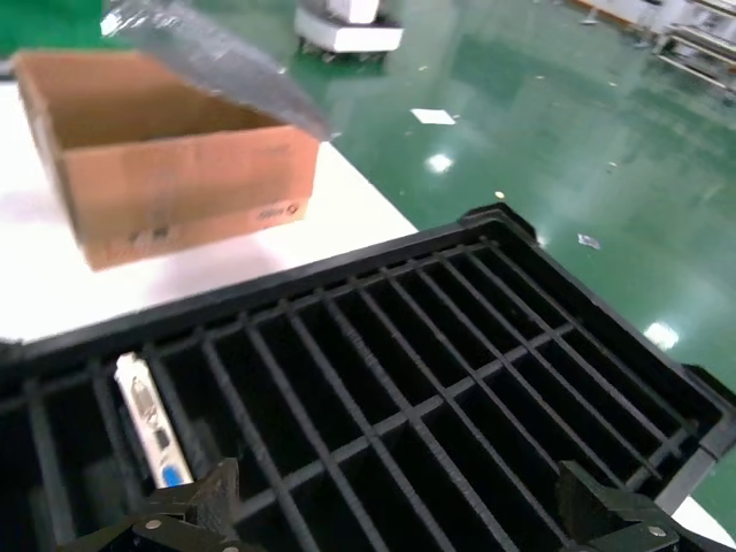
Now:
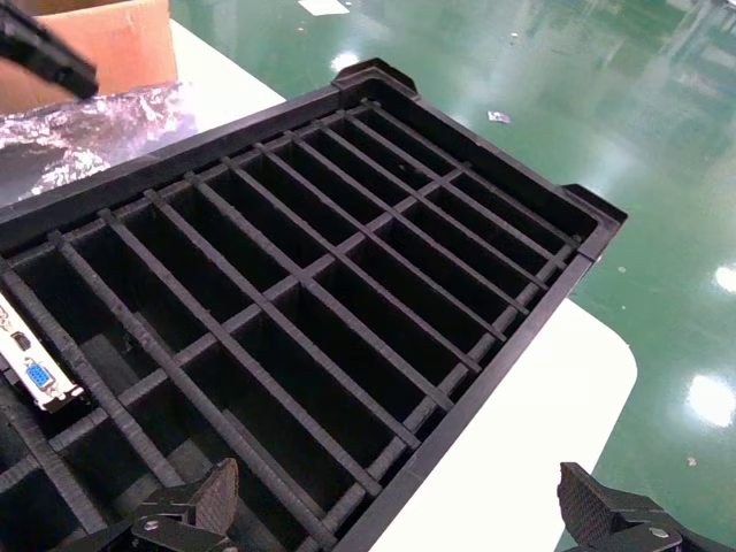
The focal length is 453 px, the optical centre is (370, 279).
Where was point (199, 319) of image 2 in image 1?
[311, 442]
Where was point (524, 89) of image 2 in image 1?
[617, 217]
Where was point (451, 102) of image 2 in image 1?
[541, 218]
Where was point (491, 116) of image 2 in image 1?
[581, 239]
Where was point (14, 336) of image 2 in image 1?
[157, 431]
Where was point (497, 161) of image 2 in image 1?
[612, 324]
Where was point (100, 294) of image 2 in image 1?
[228, 399]
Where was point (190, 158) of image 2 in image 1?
[324, 275]
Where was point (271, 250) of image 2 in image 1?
[386, 381]
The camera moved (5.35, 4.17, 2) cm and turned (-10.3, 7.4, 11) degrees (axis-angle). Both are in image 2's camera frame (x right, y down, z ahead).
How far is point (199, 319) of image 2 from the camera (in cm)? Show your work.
Match in image 1: (311, 442)
Lens distortion: small
With the camera's turn undone = (311, 442) rotated by (10.3, -7.4, -11) degrees = (279, 371)
Parallax in x = 279 − 199 = 80 px
Pixels from centre = 279 − 370 = -91 px
Depth = (focal length × move right − pixels from centre × move ahead) / parallax = (453 × 5.35 − (-91) × 2) / 80 = (2423.55 − (-182)) / 80 = 2605.55 / 80 = 32.6 cm
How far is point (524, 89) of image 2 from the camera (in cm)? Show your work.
Match in image 1: (617, 217)
Lens distortion: small
With the camera's turn undone = (617, 217) rotated by (10.3, -7.4, -11) degrees = (532, 97)
Parallax in x = 532 − 524 = 8 px, too small to triangulate
Depth ≈ 254.5 cm
